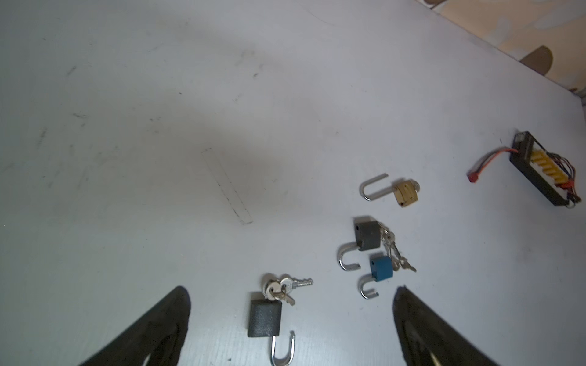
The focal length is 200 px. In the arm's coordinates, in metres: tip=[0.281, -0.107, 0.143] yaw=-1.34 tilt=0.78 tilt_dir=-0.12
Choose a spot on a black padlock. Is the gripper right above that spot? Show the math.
Black padlock: pixel (264, 317)
Spot straight below the gripper: (249, 267)
Gap right in the image ≈ 0.015 m
Gap up in the image ≈ -0.044 m
Image right, in the arm's axes = (cos(yaw), sin(yaw)) = (cos(-1.34), sin(-1.34)) = (0.229, -0.973)
Image up, in the arm's axes = (-sin(yaw), cos(yaw)) = (0.973, 0.229)
Move = gap right × image right + gap up × image up = 0.015 × (0.229, -0.973) + (-0.044) × (0.973, 0.229) = (-0.039, -0.025) m
Target = tip + move = (0.281, -0.107) + (-0.039, -0.025) = (0.242, -0.132) m
Length of the move = √((-0.039)² + (-0.025)²) = 0.046 m
Lined up (within 0.02 m)? 0.046 ≥ 0.02, so no
